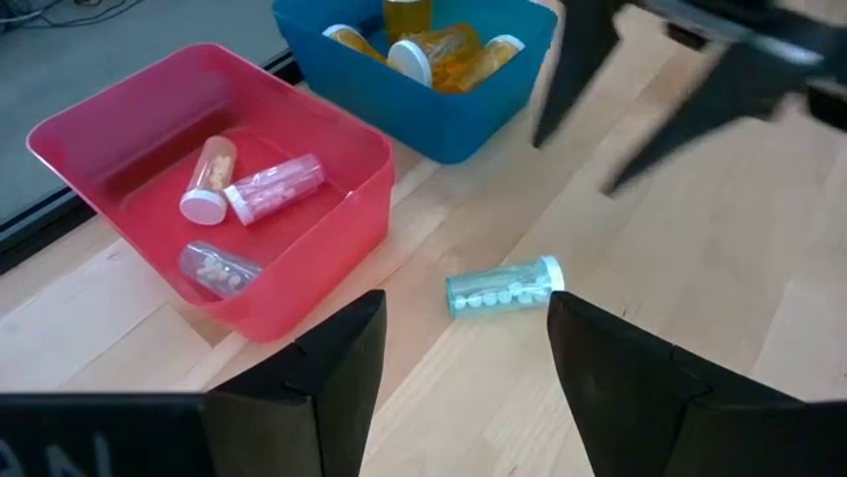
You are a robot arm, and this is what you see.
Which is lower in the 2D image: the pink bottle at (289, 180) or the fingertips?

the fingertips

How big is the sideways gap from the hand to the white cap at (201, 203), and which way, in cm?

15.5 cm to the left

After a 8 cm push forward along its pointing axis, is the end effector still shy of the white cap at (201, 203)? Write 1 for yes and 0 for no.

1

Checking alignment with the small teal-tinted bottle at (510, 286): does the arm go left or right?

right

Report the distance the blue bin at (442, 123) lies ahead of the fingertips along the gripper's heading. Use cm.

19.6 cm

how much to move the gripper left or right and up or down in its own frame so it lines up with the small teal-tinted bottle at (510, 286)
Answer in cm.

3.6 cm to the right; 4.9 cm down

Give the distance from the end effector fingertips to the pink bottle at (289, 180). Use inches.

8.3 in

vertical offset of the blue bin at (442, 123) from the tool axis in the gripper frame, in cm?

3.3 cm up

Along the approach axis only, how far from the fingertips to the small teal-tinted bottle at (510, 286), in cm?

12.1 cm

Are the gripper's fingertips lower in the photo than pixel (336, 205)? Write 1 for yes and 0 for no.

1

